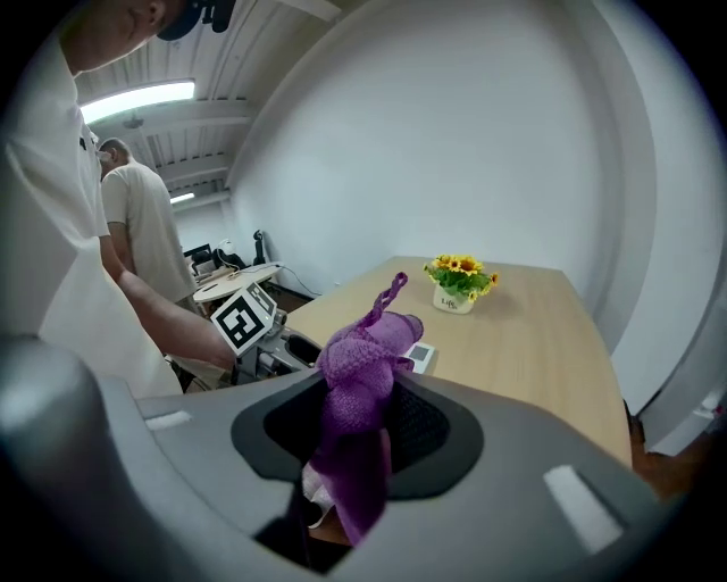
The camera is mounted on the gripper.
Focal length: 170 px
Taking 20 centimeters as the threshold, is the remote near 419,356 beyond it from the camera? yes
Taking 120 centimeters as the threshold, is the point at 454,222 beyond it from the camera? no
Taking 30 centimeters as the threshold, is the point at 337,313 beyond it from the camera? yes
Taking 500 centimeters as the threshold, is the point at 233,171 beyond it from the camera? no
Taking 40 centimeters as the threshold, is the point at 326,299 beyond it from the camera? yes
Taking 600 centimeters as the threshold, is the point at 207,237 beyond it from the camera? no
